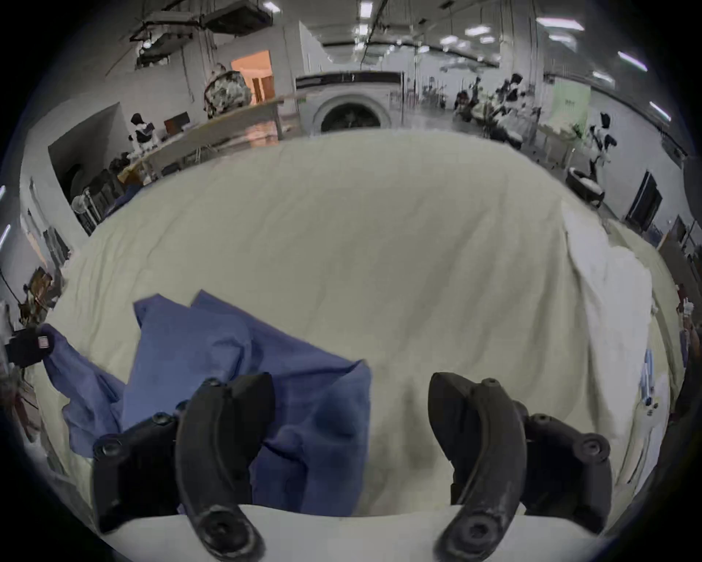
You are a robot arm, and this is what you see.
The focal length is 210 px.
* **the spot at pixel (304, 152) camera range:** 453 mm
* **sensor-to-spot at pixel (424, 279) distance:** 187 mm
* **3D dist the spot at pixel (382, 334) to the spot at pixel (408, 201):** 196 mm
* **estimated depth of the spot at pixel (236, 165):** 472 mm
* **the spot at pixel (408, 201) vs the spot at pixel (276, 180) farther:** the spot at pixel (276, 180)
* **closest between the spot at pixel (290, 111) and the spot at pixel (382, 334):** the spot at pixel (382, 334)
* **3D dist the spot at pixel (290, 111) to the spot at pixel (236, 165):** 758 mm
